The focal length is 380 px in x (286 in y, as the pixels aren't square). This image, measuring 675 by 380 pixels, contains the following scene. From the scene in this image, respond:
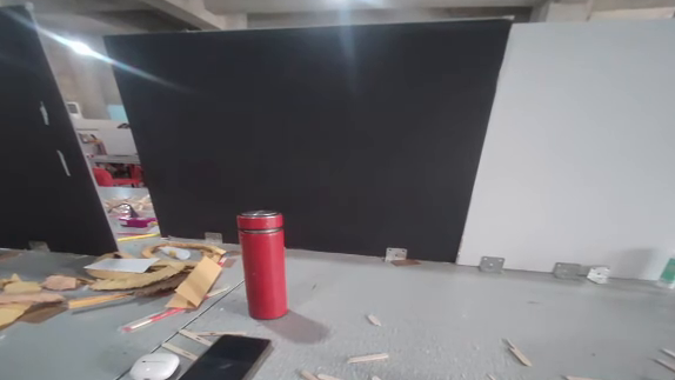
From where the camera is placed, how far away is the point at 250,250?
556 millimetres

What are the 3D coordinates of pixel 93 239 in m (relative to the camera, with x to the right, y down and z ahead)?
(-0.562, 0.152, 0.868)

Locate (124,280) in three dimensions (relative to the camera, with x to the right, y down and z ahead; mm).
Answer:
(-415, 229, 705)

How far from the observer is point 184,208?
1.008 m

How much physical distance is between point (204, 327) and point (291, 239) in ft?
1.501

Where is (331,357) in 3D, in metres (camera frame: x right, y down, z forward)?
(-0.007, 0.295, 0.459)

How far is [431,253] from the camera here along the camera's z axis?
0.881 metres

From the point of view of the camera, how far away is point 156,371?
1.315 feet

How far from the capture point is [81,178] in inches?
32.41

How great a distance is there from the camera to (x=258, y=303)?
0.569m

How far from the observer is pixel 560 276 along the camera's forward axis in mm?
815

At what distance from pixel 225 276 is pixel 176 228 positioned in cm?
36.4

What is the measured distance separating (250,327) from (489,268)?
0.583 m

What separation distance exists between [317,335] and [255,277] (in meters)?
0.152

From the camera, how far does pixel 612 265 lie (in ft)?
2.656

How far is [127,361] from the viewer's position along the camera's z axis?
0.442 metres

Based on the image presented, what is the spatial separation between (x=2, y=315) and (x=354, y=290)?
1.898 ft

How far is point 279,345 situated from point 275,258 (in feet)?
0.556
